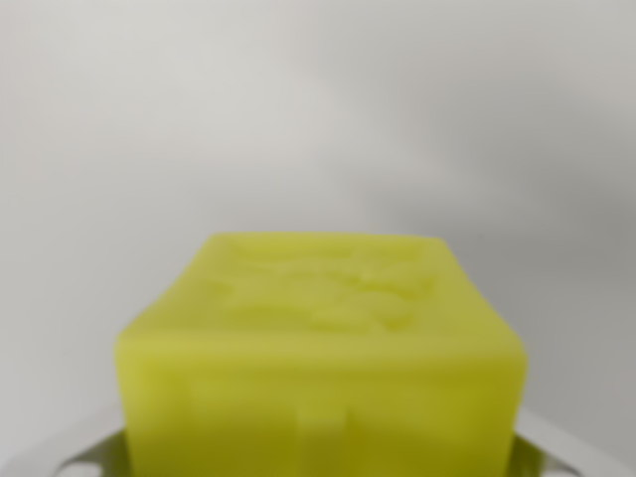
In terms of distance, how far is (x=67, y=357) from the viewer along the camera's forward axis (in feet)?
0.832

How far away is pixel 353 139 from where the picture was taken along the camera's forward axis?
0.733ft

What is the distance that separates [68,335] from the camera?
0.250 m

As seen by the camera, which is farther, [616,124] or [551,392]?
[551,392]

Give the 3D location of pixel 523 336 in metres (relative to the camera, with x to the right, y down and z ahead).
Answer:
(0.097, 0.047, 0.248)

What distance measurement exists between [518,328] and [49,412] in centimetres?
24.2

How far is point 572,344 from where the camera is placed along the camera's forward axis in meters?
0.250

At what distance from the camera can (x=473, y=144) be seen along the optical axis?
0.224 metres

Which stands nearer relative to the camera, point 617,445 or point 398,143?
point 398,143

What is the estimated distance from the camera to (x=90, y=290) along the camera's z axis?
24.4cm

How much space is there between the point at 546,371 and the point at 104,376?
22.2 centimetres

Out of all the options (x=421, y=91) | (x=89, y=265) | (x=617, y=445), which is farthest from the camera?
(x=617, y=445)

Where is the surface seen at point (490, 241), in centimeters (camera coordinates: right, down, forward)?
(7.7, 0.1, 23.6)

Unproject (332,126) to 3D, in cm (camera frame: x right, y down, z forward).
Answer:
(0.3, -5.0, 22.2)

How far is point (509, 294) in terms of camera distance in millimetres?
243

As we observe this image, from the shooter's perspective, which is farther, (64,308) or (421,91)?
(64,308)

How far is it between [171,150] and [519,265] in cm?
16.9

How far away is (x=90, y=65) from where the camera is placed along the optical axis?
21.6 centimetres

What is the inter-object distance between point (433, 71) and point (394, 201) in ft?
0.191

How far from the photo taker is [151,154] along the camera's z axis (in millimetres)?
226

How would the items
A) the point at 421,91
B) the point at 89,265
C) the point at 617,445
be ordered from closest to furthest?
1. the point at 421,91
2. the point at 89,265
3. the point at 617,445

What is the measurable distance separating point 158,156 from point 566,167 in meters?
0.183
